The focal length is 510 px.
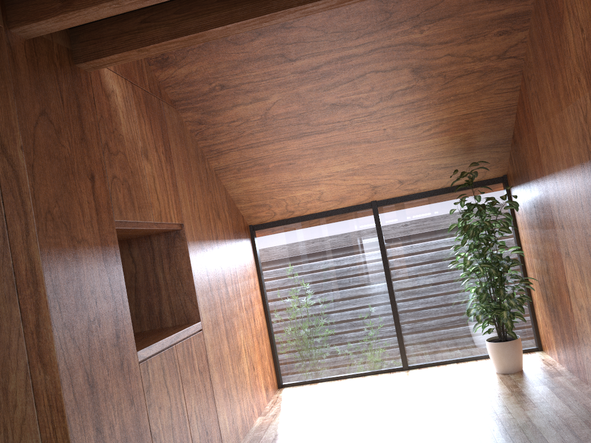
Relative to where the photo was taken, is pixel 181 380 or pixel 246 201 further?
pixel 246 201

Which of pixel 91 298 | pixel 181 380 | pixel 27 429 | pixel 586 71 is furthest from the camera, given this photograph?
pixel 181 380

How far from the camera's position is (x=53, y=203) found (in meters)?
2.04

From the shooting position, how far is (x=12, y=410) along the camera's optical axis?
6.28ft

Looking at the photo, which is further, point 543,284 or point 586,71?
point 543,284

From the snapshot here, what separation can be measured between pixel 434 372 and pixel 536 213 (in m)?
1.59

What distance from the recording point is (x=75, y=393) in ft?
6.40

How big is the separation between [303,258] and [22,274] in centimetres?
308

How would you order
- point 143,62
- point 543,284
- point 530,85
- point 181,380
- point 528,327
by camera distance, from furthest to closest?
point 528,327
point 543,284
point 530,85
point 143,62
point 181,380

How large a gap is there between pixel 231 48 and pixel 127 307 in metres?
1.72

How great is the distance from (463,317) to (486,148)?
151 centimetres

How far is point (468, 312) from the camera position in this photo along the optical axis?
154 inches

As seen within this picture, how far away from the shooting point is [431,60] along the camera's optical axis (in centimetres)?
339

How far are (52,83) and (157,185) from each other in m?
0.95

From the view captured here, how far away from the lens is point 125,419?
2.25 metres

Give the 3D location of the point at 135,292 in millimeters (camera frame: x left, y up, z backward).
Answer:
(1107, -445, -3362)

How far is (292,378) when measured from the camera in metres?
4.82

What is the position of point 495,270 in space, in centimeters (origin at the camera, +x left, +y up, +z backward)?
(-147, -35, -393)

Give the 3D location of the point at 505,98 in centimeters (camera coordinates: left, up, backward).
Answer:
(-147, 92, -373)

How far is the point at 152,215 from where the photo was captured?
2.89m

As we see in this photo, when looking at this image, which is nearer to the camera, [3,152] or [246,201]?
[3,152]

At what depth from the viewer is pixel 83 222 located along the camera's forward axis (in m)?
2.22

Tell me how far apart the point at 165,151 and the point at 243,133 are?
0.75 meters
